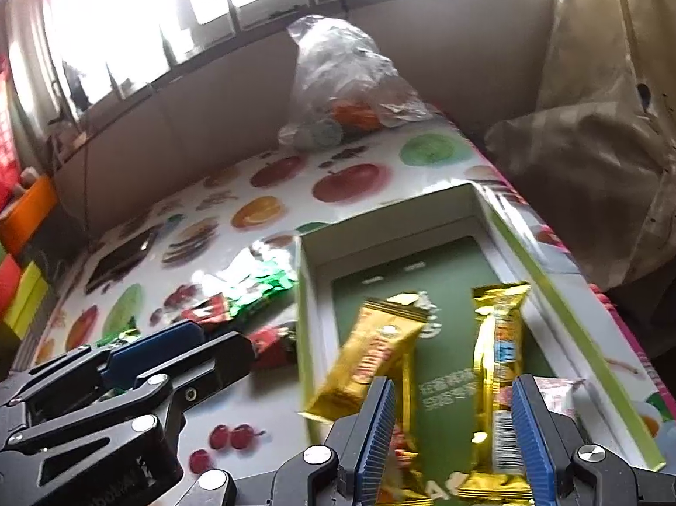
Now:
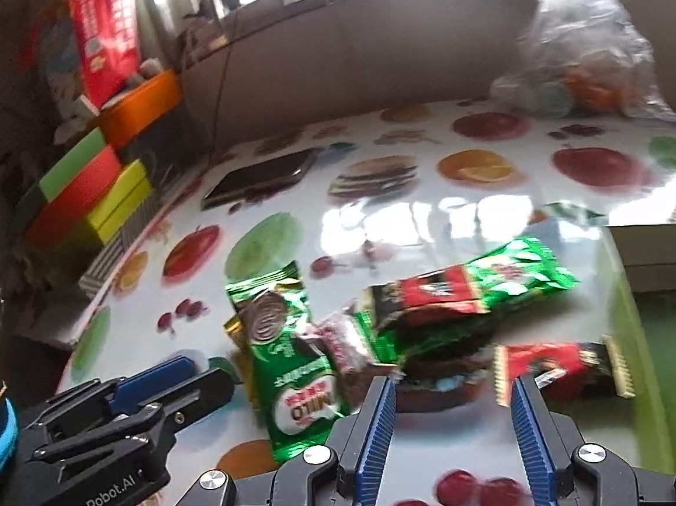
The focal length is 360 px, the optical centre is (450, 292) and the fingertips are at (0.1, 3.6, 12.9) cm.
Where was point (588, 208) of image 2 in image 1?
[328, 221]
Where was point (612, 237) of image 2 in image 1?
[302, 240]
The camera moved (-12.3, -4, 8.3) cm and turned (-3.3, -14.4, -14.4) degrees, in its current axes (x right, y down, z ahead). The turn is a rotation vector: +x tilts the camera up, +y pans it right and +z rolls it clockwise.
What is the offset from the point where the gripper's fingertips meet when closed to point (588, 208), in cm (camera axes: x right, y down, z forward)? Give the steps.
Match in image 1: (328, 221)
Lens distortion: too large to triangulate
Depth by eye ≈ 26.9 cm
Right of the camera ≈ 11.1 cm
Down from the camera ≈ -6.8 cm
From the fingertips = (right, down, depth) - fingertips = (11.1, -6.8, 26.9) - (0.1, 3.6, 12.9) = (11.0, -10.4, 14.0) cm
Is that point where the fingertips would close? no
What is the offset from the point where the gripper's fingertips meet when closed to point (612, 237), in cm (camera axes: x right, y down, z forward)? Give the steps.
Match in image 1: (302, 240)
Lens distortion: too large to triangulate
Depth by eye ≈ 19.9 cm
Right of the camera ≈ 9.7 cm
Down from the camera ≈ -3.4 cm
From the fingertips = (right, down, depth) - fingertips = (9.7, -3.4, 19.9) - (0.1, 3.6, 12.9) = (9.6, -7.0, 7.0) cm
Is that point where the fingertips would close? no
